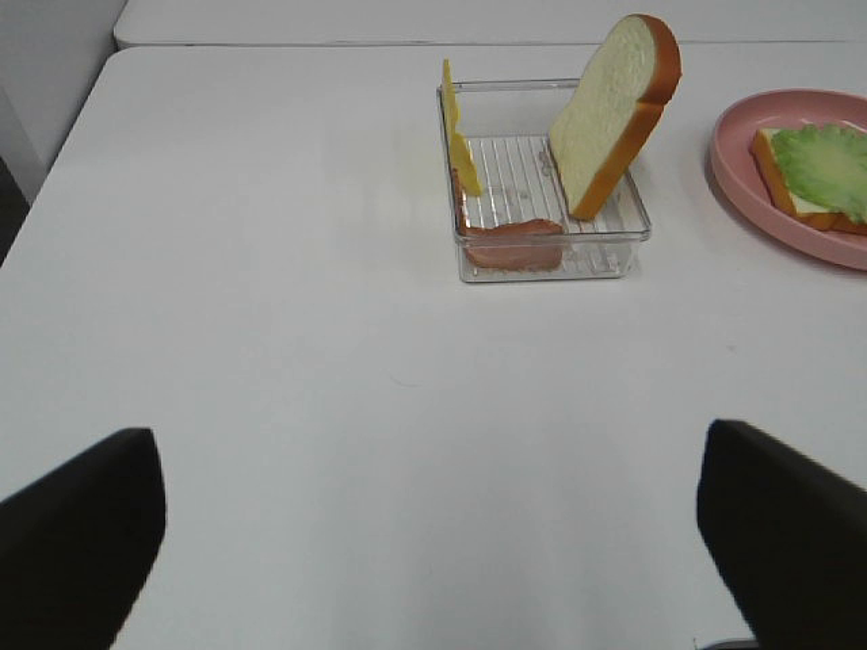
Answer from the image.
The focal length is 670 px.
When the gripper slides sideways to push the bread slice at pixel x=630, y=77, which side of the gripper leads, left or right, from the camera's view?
right
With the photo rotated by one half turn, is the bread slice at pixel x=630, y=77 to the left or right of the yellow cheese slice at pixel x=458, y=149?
left
